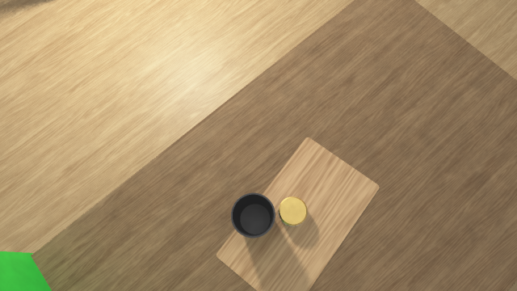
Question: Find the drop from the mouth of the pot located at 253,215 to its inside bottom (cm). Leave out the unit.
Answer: 9

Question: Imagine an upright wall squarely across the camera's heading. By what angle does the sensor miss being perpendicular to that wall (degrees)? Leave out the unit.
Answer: 19

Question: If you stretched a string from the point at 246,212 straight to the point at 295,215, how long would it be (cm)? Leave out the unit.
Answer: 15

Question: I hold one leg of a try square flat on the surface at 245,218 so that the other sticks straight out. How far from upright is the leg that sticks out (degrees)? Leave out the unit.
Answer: 0

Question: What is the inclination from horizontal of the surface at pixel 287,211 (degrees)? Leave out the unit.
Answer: 0

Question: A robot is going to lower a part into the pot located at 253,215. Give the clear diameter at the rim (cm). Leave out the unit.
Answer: 11

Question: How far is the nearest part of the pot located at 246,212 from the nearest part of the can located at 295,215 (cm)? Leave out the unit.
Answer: 2

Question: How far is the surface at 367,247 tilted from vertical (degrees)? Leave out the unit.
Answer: 90

